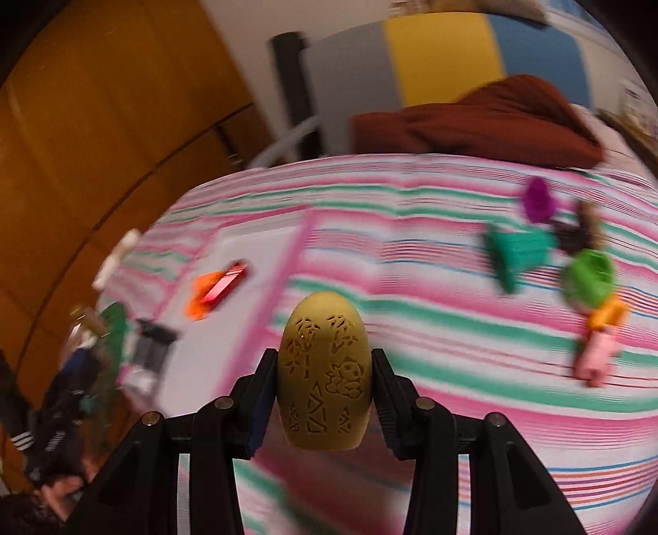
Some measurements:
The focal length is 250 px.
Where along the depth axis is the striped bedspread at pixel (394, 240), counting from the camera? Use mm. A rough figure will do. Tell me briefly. It's about 264 millimetres away.
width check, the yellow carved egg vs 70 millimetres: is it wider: Nope.
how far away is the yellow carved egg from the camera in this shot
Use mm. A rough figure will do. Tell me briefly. 95 millimetres or so.
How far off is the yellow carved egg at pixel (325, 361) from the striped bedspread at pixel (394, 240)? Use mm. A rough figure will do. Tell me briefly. 201 millimetres or so.
